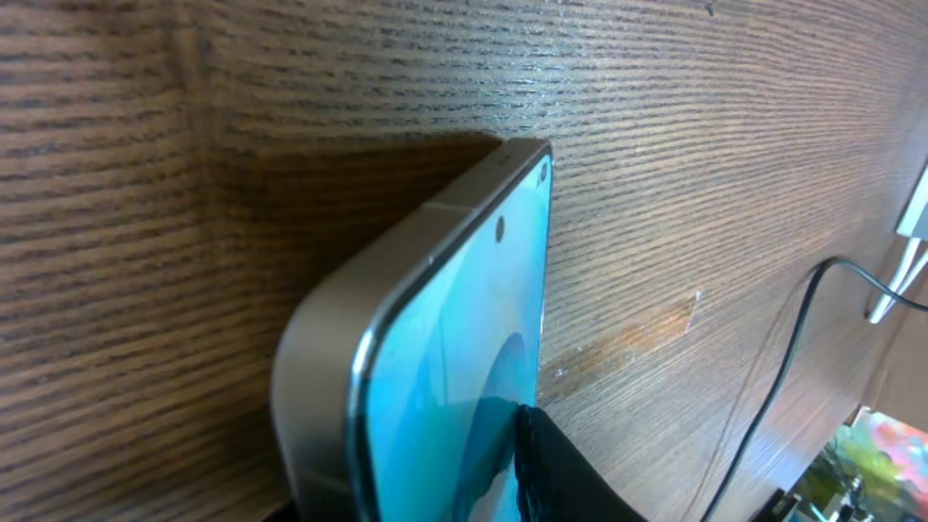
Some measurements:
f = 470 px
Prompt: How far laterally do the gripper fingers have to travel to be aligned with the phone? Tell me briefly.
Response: Close to 0.005 m to the left.

